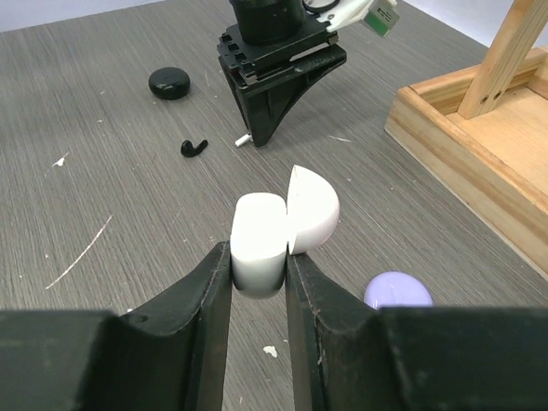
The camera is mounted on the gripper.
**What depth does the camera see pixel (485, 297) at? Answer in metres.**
~0.290 m

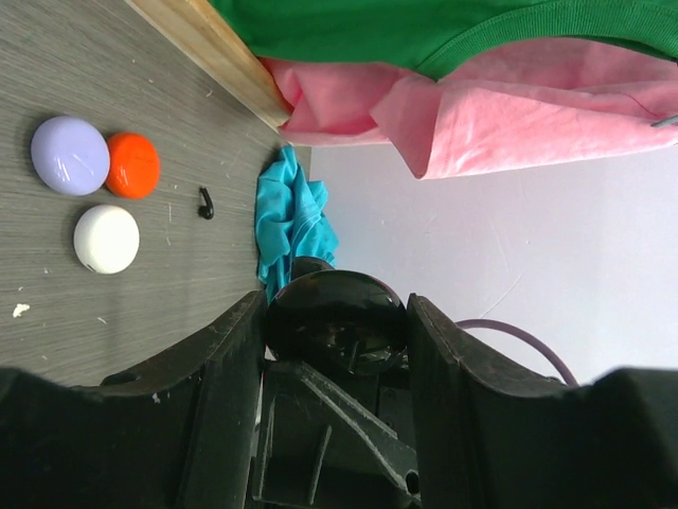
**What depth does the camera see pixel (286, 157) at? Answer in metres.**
~0.577 m

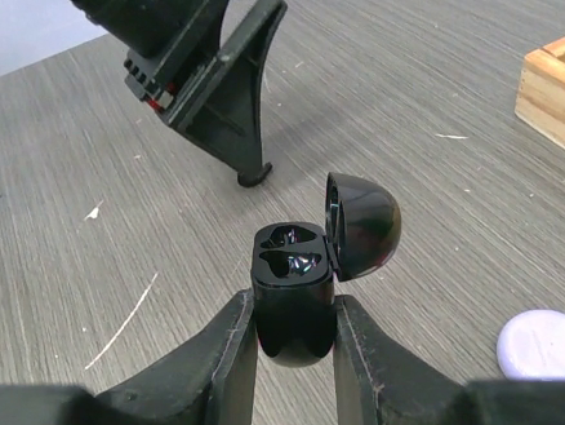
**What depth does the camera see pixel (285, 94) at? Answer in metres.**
~0.481 m

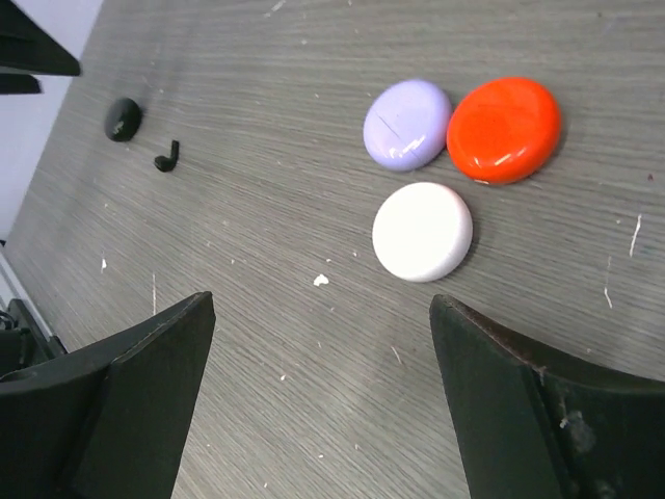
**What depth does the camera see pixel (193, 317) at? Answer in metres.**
~0.131 m

